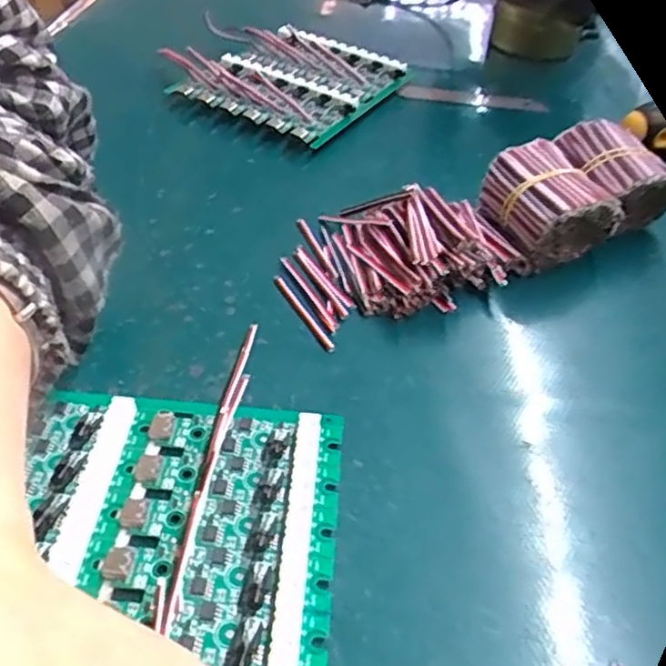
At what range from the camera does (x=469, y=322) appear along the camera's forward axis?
0.274 meters

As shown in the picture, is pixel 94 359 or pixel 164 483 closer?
pixel 164 483

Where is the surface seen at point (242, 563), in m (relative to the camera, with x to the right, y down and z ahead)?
(-0.026, 0.066, 0.190)

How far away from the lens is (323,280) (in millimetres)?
285

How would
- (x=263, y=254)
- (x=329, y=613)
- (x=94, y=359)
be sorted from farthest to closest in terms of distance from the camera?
(x=263, y=254) → (x=94, y=359) → (x=329, y=613)

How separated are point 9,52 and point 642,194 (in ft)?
0.849

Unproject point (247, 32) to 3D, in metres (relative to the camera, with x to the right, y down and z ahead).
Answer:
(-0.055, -0.193, 0.426)

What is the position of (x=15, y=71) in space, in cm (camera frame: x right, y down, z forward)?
(-11.0, -9.1, 23.0)

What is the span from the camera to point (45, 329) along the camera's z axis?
0.198 meters

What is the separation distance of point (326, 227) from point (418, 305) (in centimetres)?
6.6

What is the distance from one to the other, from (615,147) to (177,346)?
207 millimetres

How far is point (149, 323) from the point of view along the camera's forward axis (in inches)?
10.24

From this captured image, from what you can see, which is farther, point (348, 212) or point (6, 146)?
point (348, 212)

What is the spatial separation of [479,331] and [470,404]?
42mm

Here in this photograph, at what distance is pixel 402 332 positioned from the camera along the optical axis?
268 mm

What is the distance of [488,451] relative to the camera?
225mm

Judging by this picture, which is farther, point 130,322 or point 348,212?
point 348,212

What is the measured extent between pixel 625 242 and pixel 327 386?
0.171 meters

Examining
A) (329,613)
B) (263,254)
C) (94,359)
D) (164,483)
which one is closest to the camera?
(329,613)

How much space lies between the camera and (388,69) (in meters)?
0.414

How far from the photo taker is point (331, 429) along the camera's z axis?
22.5 cm

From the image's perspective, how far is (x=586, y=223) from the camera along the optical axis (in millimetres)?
277
